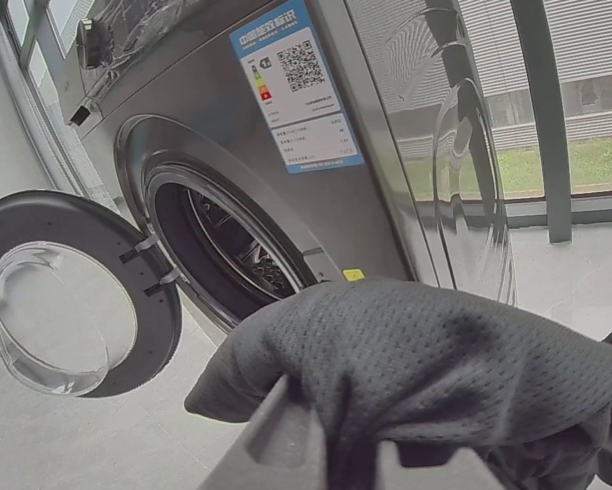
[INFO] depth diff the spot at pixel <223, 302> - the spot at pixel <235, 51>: 15.7 inches.
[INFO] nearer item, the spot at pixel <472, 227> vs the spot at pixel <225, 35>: The spot at pixel <225, 35>.
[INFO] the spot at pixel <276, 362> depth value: 3.6 inches.
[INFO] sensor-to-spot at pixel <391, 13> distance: 8.3 inches.
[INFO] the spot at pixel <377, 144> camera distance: 7.9 inches.
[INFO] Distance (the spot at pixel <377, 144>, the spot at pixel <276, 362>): 6.1 inches.
